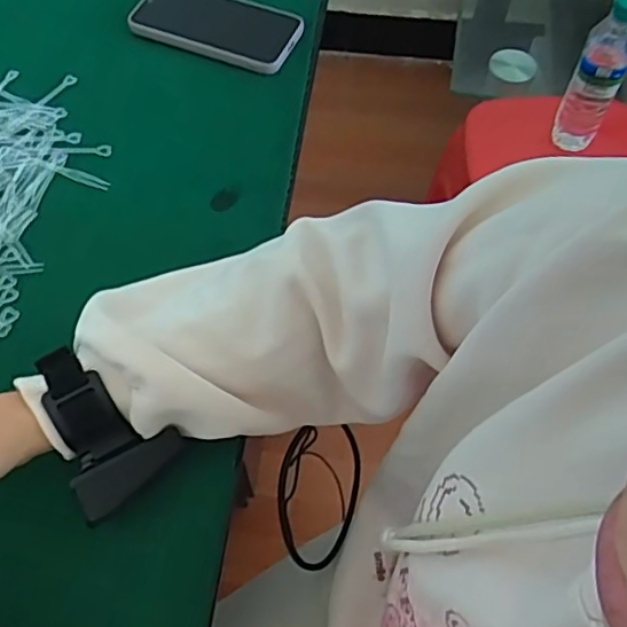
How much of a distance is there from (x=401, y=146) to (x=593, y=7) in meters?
0.484

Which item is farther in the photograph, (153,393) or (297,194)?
(297,194)

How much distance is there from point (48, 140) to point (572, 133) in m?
0.728

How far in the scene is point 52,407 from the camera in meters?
0.375

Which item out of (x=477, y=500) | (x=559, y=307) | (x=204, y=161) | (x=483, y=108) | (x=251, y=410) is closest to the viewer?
(x=559, y=307)

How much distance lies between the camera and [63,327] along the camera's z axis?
1.605ft

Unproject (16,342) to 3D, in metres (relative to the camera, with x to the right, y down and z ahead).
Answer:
(-0.214, 0.021, 0.474)

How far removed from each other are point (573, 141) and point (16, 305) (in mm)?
802

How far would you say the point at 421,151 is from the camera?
1.541 metres

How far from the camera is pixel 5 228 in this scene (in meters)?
0.520

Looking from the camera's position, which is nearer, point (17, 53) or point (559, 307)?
point (559, 307)

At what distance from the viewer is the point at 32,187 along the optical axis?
540 millimetres

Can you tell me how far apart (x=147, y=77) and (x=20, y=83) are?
11.5cm

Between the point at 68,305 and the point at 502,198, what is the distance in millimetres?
324

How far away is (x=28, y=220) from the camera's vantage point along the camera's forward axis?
0.525 metres

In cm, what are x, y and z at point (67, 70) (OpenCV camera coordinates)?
(-22.8, -22.4, 61.3)

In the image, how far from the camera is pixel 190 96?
599 mm

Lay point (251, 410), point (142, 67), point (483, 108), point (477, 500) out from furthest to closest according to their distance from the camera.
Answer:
point (483, 108), point (142, 67), point (251, 410), point (477, 500)

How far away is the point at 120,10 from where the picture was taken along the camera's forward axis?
2.109 feet

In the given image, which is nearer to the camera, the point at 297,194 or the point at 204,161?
the point at 204,161

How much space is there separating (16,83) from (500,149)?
0.710 m

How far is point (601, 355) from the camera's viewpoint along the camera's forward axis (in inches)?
10.47

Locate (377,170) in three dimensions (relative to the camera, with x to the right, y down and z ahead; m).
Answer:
(0.149, -0.332, 1.536)
